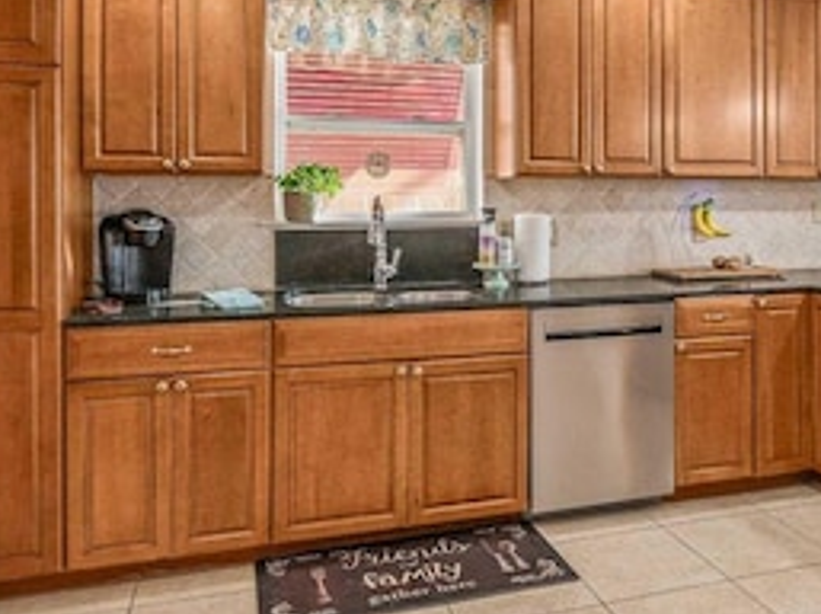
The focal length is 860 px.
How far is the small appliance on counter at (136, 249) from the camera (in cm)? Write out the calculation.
Opposite edges: (136, 208), (136, 302)
Actual size: about 35.4 cm
Size in pixels = 302 - 208 = 94 px
Depth = focal length * actual size / size in pixels = 860 * 35.4 / 94 = 323.9 cm
